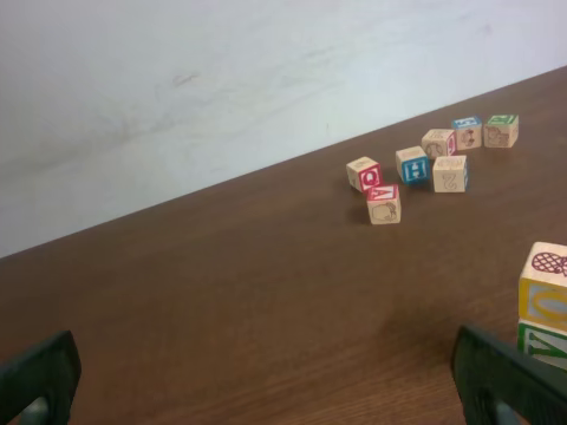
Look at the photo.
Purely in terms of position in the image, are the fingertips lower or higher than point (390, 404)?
higher
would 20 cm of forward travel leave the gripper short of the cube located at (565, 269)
no
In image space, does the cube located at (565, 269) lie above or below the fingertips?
above
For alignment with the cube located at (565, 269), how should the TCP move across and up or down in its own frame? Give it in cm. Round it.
right 15 cm and down 3 cm
